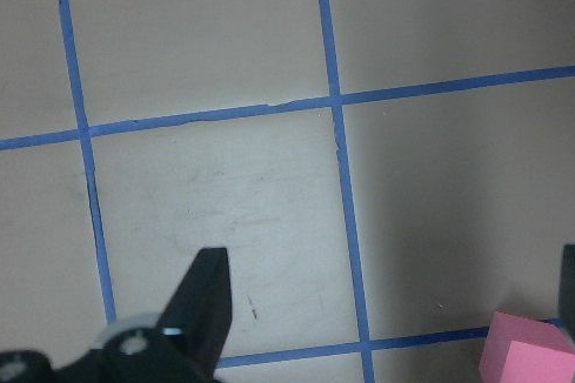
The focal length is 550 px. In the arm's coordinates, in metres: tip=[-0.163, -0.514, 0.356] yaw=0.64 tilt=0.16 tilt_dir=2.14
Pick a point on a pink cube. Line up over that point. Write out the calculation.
Pink cube: pixel (527, 367)
Going straight down, the gripper lands at: (372, 149)
Offset right in the image ≈ 0.128 m
Offset up in the image ≈ -0.181 m
Image right, in the arm's axes = (cos(yaw), sin(yaw)) = (cos(0.64), sin(0.64)) = (0.802, 0.597)
Image up, in the arm's axes = (-sin(yaw), cos(yaw)) = (-0.597, 0.802)
Move = offset right * image right + offset up * image up = 0.128 * (0.802, 0.597) + (-0.181) * (-0.597, 0.802) = (0.211, -0.069) m
New position = tip + move = (-0.163, -0.514) + (0.211, -0.069) = (0.048, -0.583) m
Length of the move = sqrt(0.211^2 + (-0.069)^2) = 0.222 m
Lined up to begin with (within 0.02 m)? 0.222 >= 0.02, so no
